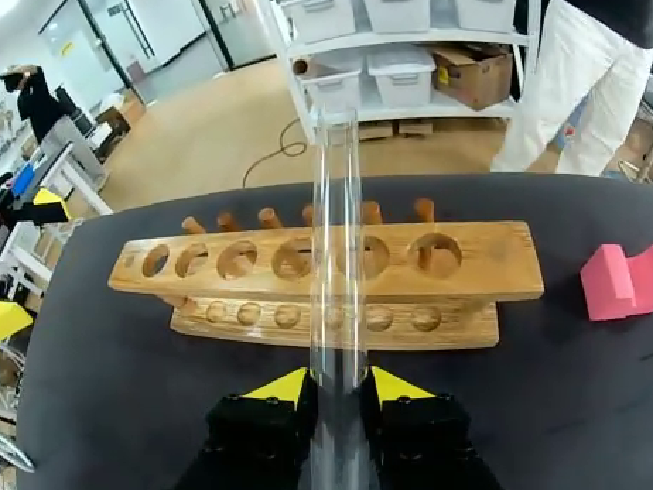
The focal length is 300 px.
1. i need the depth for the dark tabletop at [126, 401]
Around 7.7 inches.
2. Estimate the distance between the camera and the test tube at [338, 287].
Around 3.7 inches.
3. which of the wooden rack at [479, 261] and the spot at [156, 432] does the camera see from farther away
I think the spot at [156, 432].
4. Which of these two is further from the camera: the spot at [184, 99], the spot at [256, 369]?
Farther: the spot at [184, 99]
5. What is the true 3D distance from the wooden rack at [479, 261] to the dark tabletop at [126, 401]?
I'd say 11.4 inches.
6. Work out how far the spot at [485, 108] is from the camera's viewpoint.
48.4 inches or so.
